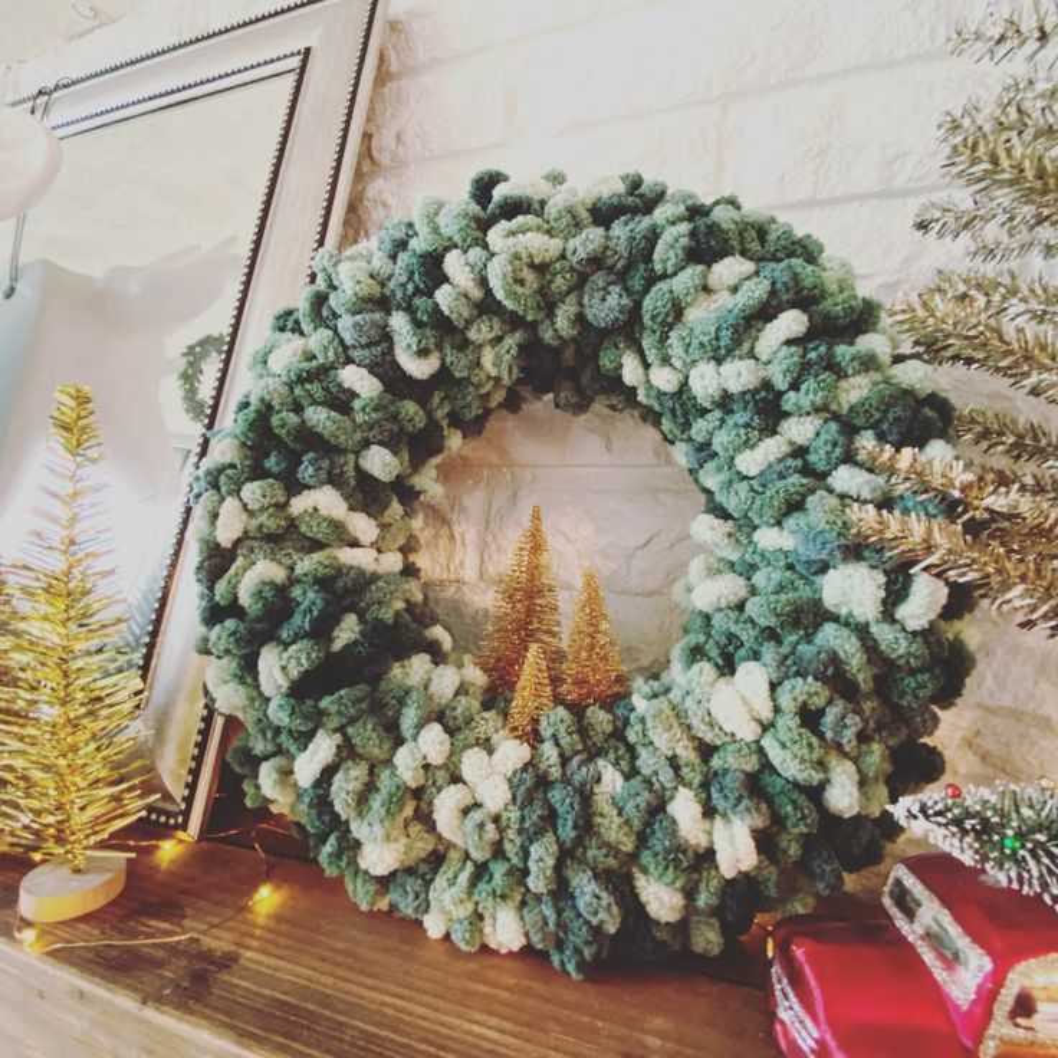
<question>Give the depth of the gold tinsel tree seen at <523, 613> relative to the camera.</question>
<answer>About 51.4cm.</answer>
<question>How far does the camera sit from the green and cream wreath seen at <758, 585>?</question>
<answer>About 44.6cm.</answer>
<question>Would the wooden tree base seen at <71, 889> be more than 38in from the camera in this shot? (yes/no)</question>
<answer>No.</answer>
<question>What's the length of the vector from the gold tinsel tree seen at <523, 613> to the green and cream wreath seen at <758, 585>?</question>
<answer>About 13.6cm.</answer>
